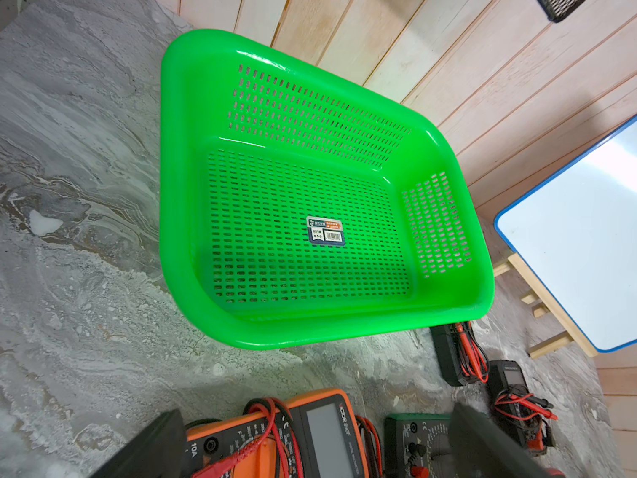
Would the orange multimeter near (319, 438) remain out ahead of the end effector after it moves 2in forward?
Options: Yes | No
Yes

Find how much the orange multimeter near (319, 438) is above or below the end effector axis, per the wrist camera.
Options: down by 6in | up by 6in
down by 6in

The green basket near (303, 165): how far in front of the fingers, along the direction the hand points?
Options: 7in | 24in | 13in | 4in
13in

which way to nudge the arm for the green basket near (303, 165), left or right
Options: right | left
left

